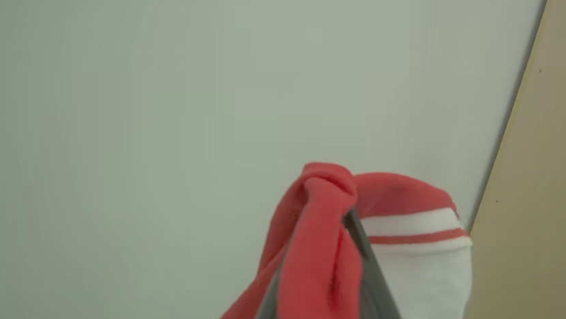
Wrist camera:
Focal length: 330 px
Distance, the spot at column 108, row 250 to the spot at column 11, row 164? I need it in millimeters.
Roughly 146 mm.
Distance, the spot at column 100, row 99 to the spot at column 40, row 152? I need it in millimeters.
Roughly 88 mm.
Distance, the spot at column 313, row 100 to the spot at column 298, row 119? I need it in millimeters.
Roughly 42 mm.
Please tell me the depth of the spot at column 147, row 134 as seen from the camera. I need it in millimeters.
Roughly 464 mm from the viewpoint.
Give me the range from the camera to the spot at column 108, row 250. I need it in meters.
The spot at column 108, row 250 sits about 0.448 m away.
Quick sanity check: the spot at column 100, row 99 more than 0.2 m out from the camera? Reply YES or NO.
YES
